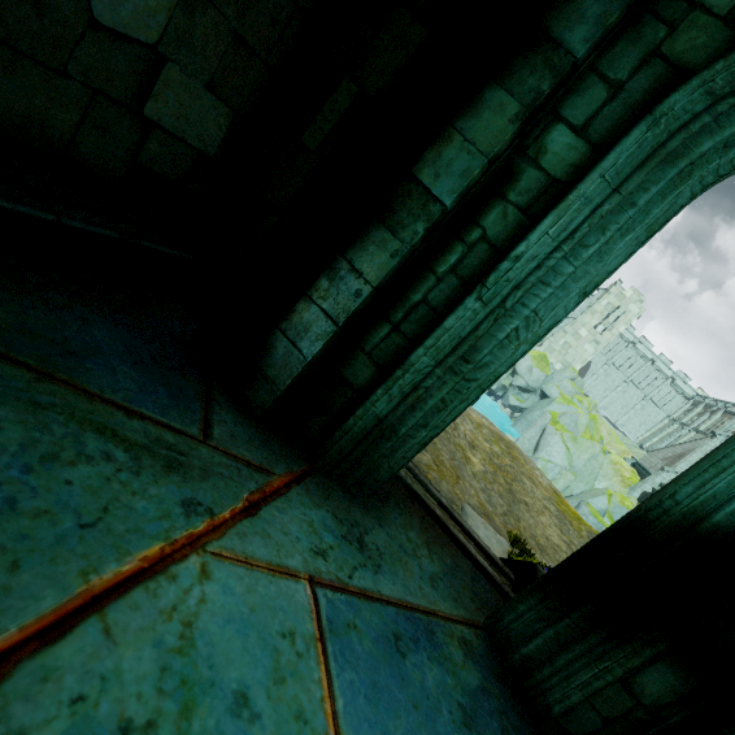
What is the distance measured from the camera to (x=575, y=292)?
8.92 feet

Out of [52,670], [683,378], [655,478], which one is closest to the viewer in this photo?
[52,670]

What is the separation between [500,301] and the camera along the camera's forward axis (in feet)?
8.77

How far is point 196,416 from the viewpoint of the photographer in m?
2.65

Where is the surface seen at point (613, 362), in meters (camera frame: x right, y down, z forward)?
(37.85, -0.69, 61.93)

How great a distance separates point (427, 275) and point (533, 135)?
41.0 inches

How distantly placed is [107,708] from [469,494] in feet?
24.2

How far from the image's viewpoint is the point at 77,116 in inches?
111

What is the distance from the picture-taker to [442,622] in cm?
280

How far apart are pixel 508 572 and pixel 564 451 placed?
32740 mm

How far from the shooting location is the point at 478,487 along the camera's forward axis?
9185mm

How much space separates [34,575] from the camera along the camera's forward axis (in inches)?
57.5

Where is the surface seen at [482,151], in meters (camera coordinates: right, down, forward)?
(0.70, -1.31, 2.51)

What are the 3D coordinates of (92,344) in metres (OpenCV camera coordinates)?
(-1.59, -0.13, 2.49)

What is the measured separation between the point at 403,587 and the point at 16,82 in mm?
3843

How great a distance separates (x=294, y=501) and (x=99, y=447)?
1.15 metres

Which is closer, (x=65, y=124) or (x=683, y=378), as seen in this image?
(x=65, y=124)

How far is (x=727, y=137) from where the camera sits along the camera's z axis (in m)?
2.35

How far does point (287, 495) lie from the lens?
106 inches

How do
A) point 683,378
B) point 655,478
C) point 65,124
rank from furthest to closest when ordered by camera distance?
point 683,378 > point 655,478 > point 65,124

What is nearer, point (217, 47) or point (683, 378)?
point (217, 47)

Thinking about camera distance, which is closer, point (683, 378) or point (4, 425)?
point (4, 425)

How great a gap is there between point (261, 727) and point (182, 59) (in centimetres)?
394
